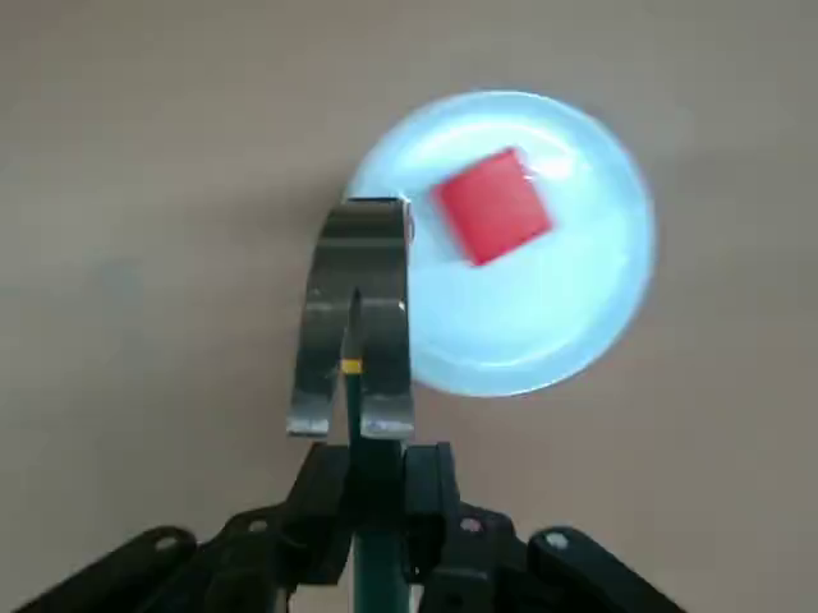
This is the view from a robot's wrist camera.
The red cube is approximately 52 millimeters in width.
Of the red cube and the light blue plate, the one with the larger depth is the light blue plate.
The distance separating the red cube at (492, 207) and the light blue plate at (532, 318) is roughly 84 millimeters.
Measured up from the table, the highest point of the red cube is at 40 millimeters.
